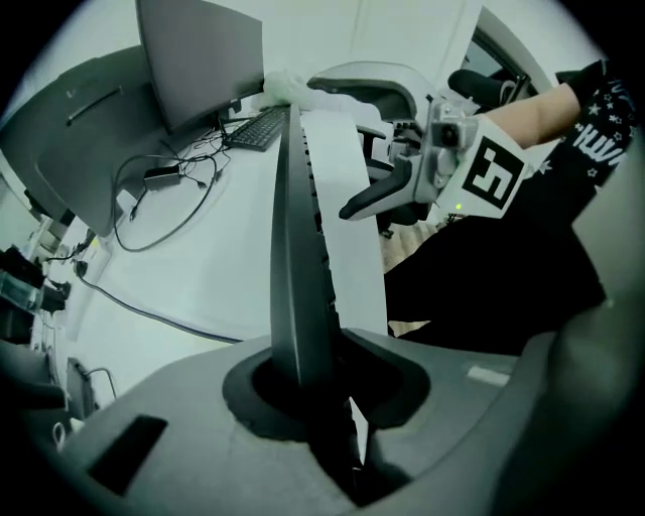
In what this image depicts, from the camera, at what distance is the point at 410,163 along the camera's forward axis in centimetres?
12.5

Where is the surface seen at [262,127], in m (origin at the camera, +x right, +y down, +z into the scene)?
(-0.200, -0.423, 0.398)

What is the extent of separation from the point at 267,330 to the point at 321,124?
74.4 centimetres

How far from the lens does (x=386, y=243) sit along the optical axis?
127.2 cm

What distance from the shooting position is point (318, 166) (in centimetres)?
34.4

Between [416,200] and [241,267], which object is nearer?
[416,200]

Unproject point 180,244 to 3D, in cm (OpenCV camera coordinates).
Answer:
(-23.9, -1.8, 20.1)

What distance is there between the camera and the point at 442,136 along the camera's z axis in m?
0.093

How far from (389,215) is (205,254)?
2.040 feet

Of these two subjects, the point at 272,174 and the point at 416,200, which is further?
the point at 272,174

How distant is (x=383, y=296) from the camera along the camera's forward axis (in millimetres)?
205

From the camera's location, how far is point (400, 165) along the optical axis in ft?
0.438

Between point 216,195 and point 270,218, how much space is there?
0.463 ft

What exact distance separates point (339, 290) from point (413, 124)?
8.16 inches

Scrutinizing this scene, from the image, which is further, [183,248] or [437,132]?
[183,248]

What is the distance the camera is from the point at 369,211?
0.545 ft

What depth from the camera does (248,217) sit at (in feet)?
0.797

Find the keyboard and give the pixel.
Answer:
(297, 252)
